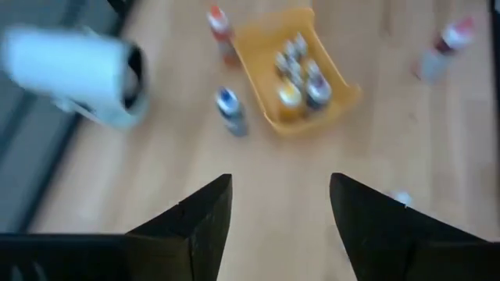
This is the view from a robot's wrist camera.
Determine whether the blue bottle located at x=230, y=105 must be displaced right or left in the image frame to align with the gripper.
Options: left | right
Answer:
right
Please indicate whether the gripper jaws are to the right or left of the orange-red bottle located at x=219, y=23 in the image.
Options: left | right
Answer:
right
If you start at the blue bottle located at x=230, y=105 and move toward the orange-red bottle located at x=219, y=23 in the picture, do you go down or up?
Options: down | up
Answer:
up
